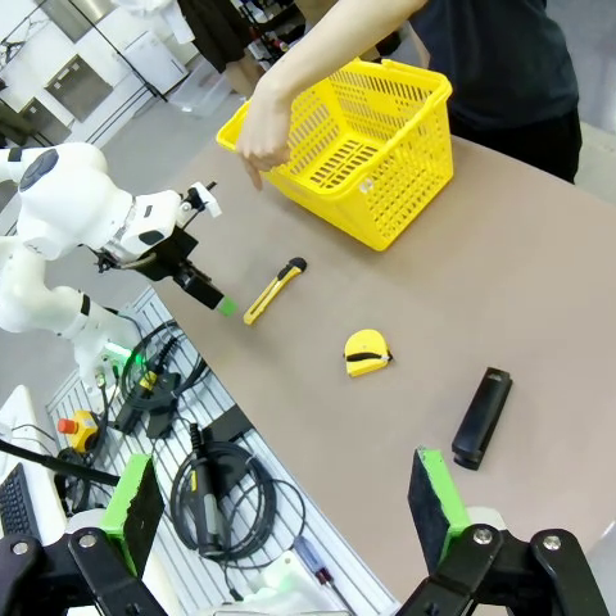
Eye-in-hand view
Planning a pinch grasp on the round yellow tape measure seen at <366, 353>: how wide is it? Just about 6.4 centimetres.
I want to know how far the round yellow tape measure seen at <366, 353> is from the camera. Roughly 62.4 centimetres.
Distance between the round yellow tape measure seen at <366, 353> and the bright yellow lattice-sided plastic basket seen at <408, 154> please Close to 27.9 centimetres.
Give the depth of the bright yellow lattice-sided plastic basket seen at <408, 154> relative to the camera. 59.4 centimetres, roughly.
